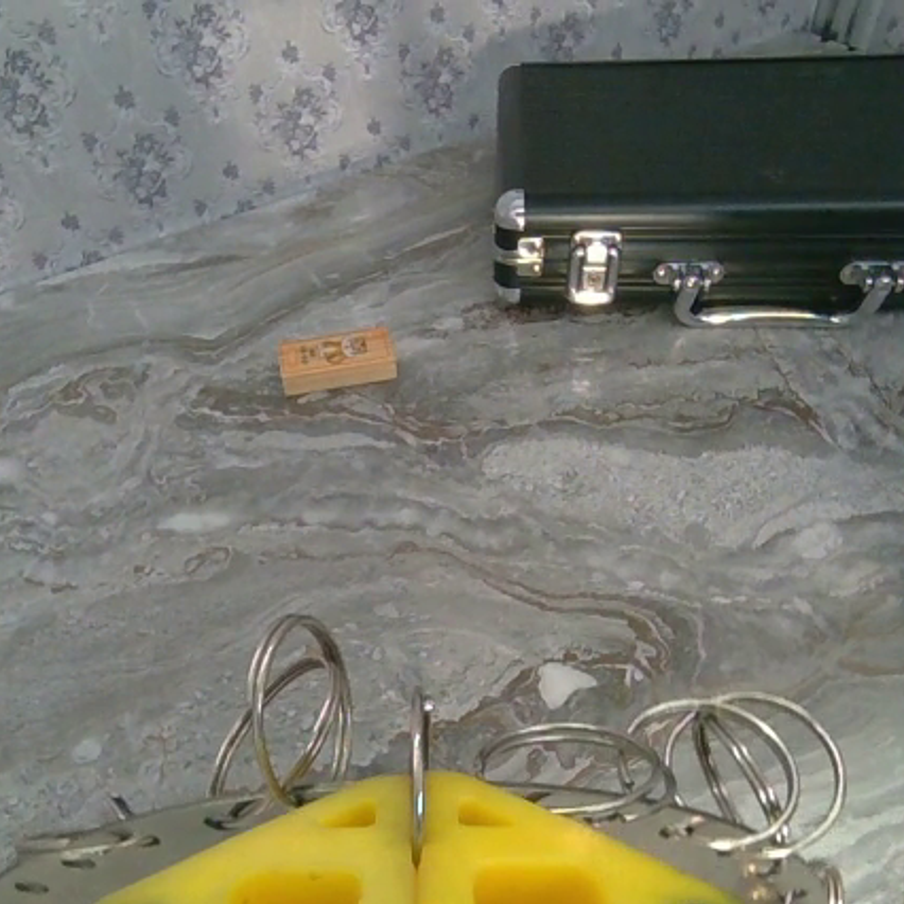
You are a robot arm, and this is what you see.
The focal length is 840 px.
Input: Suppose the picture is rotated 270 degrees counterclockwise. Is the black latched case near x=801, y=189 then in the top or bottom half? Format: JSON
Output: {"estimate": "bottom"}
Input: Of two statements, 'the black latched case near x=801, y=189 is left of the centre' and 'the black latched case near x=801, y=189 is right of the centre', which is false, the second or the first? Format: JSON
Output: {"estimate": "the first"}
